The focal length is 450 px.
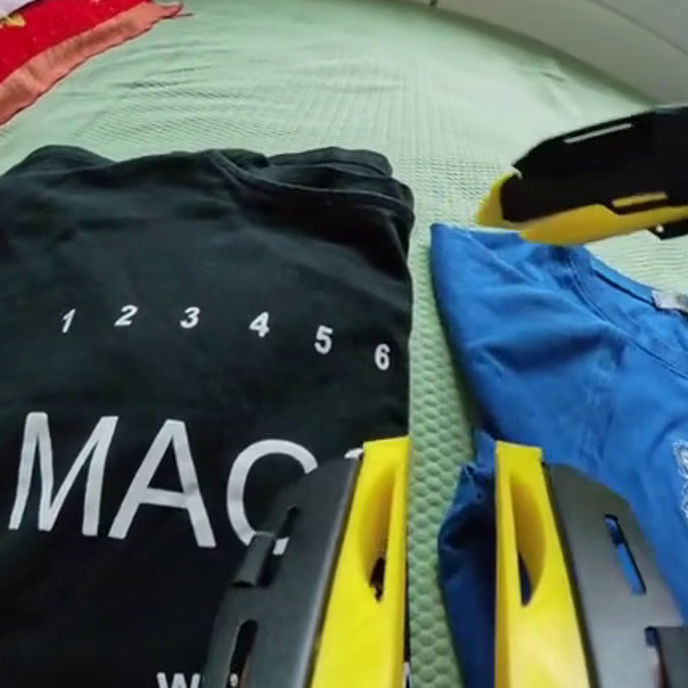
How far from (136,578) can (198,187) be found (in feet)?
0.690

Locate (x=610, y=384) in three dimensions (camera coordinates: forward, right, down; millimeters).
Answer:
(273, 183, 21)

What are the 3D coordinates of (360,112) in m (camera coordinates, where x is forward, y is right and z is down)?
(0.497, 0.007, -0.266)

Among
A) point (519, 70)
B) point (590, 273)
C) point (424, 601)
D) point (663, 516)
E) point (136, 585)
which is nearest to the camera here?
point (136, 585)

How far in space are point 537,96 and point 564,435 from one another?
747mm

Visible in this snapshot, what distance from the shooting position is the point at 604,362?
0.285m

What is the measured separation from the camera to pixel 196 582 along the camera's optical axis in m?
0.144

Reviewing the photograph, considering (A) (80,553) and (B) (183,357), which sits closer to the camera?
(A) (80,553)

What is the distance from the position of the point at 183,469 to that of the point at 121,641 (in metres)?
0.066

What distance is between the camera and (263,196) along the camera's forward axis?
0.850 feet

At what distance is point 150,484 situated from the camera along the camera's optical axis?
15.4cm

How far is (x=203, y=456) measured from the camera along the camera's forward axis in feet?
0.542

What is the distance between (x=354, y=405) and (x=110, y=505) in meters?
0.108

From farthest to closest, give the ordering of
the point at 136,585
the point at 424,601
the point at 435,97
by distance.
the point at 435,97
the point at 424,601
the point at 136,585

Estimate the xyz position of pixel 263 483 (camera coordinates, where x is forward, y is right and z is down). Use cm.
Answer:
(16.9, -3.3, 5.2)

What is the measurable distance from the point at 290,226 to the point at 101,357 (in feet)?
0.391

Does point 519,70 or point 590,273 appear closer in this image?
point 590,273

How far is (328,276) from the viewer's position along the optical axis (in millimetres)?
230

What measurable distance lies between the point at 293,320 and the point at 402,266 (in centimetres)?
7.4

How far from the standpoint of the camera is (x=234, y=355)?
0.191 meters

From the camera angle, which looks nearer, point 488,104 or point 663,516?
point 663,516

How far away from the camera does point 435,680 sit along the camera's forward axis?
0.510ft

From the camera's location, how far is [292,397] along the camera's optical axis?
19.0 centimetres
